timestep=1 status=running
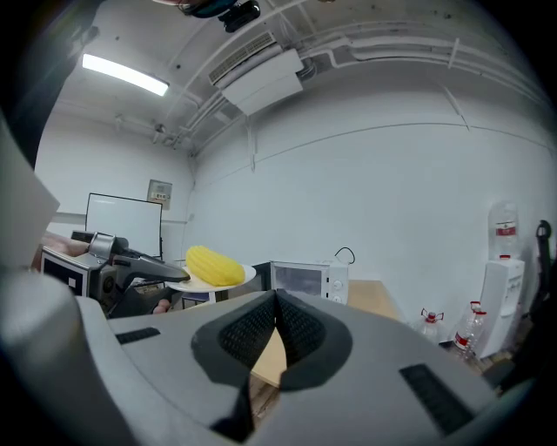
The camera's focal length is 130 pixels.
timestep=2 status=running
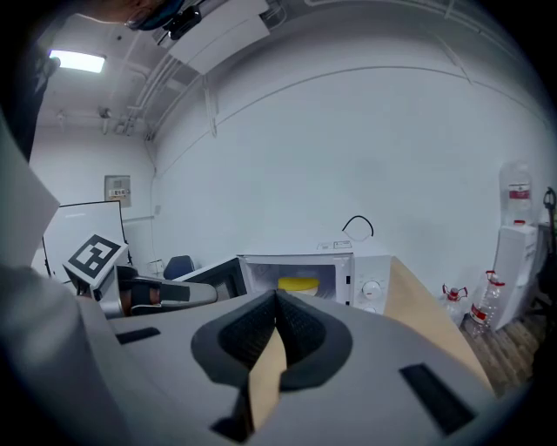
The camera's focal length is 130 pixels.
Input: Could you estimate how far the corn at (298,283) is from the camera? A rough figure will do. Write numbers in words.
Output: eighteen inches
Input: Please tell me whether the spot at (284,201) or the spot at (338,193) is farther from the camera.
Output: the spot at (284,201)
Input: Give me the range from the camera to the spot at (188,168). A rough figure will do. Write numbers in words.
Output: fifty-one inches
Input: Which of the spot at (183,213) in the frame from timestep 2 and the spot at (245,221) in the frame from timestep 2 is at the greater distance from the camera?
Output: the spot at (183,213) in the frame from timestep 2
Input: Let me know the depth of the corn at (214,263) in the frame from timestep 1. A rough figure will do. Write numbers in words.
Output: eight inches
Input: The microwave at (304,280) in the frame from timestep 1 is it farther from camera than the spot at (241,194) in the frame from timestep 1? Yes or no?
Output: no
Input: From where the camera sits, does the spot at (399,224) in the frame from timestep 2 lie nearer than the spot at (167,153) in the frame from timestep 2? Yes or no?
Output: yes
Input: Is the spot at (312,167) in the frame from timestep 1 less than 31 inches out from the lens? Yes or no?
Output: no
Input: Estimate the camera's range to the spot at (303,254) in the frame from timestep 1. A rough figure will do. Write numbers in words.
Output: forty-seven inches
